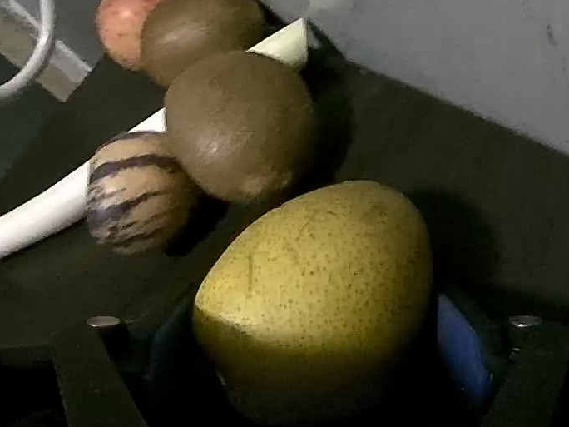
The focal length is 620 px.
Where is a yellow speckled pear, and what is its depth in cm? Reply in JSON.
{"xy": [309, 309], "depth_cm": 11.7}
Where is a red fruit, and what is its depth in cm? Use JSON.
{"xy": [121, 16], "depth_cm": 32.7}
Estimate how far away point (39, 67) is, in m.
0.57
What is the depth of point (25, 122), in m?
1.03
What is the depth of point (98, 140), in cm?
36.3
